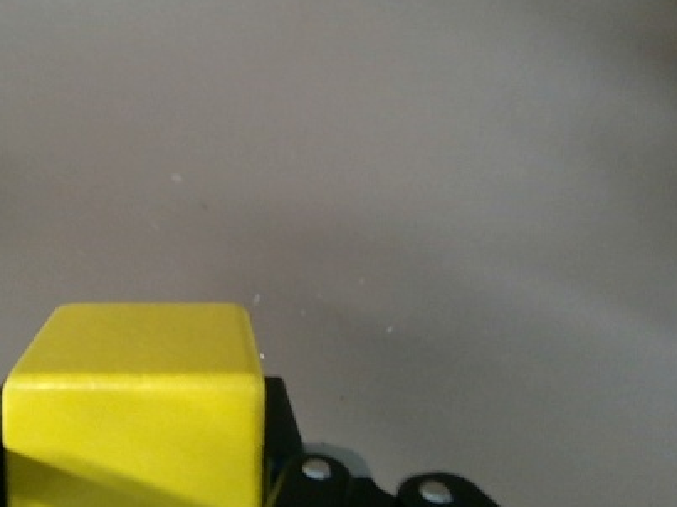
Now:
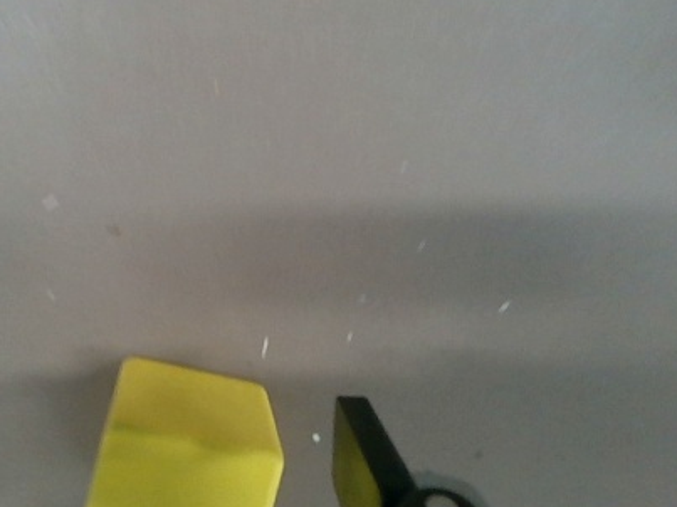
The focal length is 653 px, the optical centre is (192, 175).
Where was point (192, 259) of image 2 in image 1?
[237, 233]
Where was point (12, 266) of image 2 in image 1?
[138, 197]
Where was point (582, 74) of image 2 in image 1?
[485, 222]
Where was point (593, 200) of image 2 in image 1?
[461, 289]
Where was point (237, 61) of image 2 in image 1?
[308, 140]
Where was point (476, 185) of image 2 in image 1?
[404, 256]
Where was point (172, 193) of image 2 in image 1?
[242, 195]
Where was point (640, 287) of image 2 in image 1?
[464, 343]
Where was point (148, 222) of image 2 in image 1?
[222, 204]
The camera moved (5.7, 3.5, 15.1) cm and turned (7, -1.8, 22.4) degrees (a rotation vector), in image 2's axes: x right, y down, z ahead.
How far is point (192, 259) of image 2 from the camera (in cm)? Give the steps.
Match in image 1: (237, 233)
Lens distortion: small
With the camera's turn undone = (237, 233) rotated by (-7, 1.8, -22.4) degrees = (293, 287)
Shift in x = 293 - 192 = 101 px
Pixels from centre = 293 - 192 = 101 px
Depth = (focal length * move right - pixels from centre * move ahead) / shift = (653 * 5.7 - 101 * 15.1) / 101 = (3722.1 - 1525.1) / 101 = 2197 / 101 = 21.8 cm
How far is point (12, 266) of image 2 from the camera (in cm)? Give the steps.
Match in image 1: (138, 197)
Lens distortion: small
With the camera's turn undone = (138, 197) rotated by (-7, 1.8, -22.4) degrees = (186, 291)
Shift in x = 186 - 12 = 174 px
Pixels from centre = 186 - 192 = -6 px
Depth = (focal length * move right - pixels from centre * move ahead) / shift = (653 * 5.7 - (-6) * 15.1) / 174 = (3722.1 - (-90.6)) / 174 = 3812.7 / 174 = 21.9 cm
